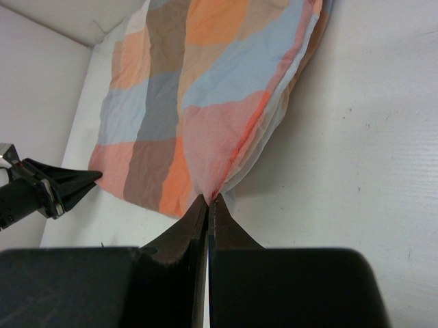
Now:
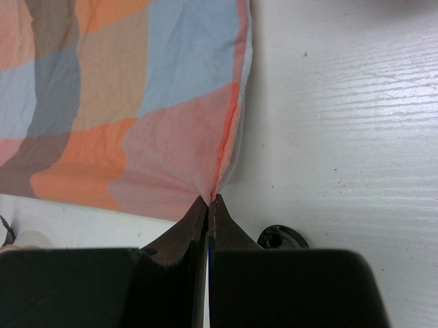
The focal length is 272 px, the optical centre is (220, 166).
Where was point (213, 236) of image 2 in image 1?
on the gripper
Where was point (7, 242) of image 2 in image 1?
hidden
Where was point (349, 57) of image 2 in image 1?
out of view
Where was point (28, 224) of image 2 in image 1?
hidden
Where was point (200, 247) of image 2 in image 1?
on the gripper
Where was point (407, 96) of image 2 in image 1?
out of view
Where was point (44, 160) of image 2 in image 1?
[157, 195]
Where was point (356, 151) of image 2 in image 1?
out of view
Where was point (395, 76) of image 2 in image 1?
out of view
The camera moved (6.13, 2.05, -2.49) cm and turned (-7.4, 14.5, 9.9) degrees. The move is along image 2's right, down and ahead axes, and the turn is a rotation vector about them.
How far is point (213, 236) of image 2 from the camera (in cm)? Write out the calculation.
Match in image 1: it moves with the camera, so can't triangulate
Depth by eye ~ 8.8 cm
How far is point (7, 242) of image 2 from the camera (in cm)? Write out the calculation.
Match in image 1: hidden, so can't triangulate
Depth by eye ~ 39.0 cm
